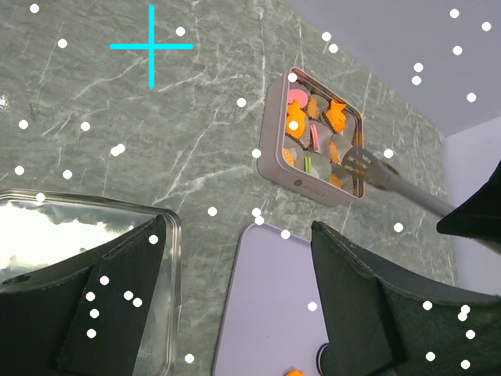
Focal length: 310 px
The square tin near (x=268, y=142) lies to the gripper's right.
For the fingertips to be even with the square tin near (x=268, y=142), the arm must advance 0.266 meters.
